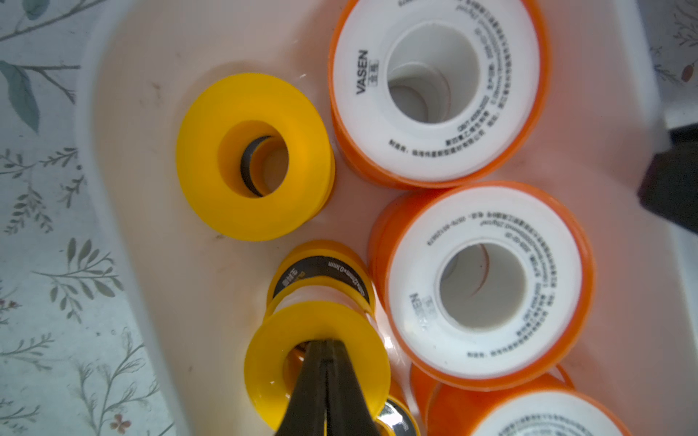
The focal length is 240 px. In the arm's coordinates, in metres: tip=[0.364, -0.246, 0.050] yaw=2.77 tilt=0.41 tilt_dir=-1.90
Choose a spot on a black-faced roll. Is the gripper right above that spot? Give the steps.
Black-faced roll: at (320, 267)
Spot straight below the gripper: (332, 354)
Error right in the picture ≈ -0.005 m
Error up in the picture ≈ 0.027 m
Picture right, in the arm's axes = (cos(yaw), sin(yaw)) = (cos(2.77), sin(2.77)) = (-0.932, 0.363)
Picture up, in the arm's axes = (-sin(yaw), cos(yaw)) = (-0.363, -0.932)
Move = error right × picture right + error up × picture up = -0.005 × (-0.932, 0.363) + 0.027 × (-0.363, -0.932) = (-0.005, -0.027) m
New position = tip + move = (0.364, -0.246) + (-0.005, -0.027) = (0.359, -0.273) m
Distance to move = √((-0.005)² + (-0.027)²) = 0.027 m
Lined up (within 0.02 m)? 0.027 ≥ 0.02, so no
